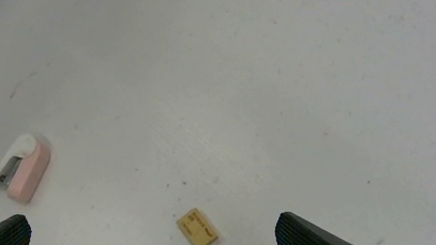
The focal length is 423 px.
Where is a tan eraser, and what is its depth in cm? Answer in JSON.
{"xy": [197, 228], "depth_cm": 36.5}
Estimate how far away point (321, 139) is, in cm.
37.3
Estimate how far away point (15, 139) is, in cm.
46.0
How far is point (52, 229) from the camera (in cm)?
41.3
